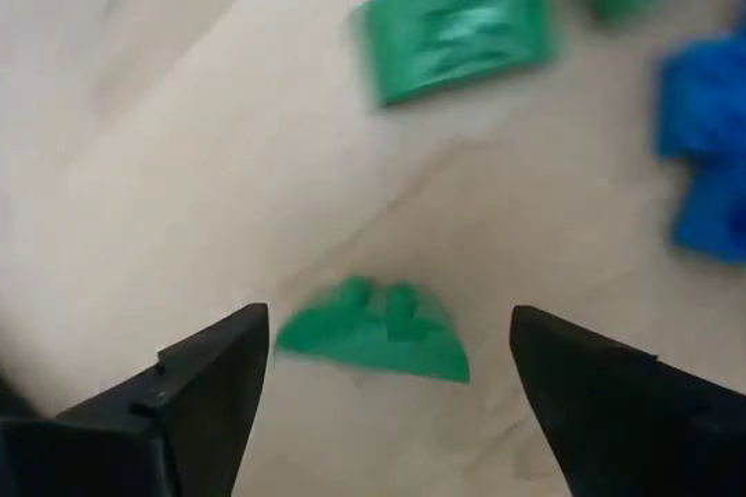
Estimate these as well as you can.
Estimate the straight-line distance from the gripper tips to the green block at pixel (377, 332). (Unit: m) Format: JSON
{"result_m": 0.040}
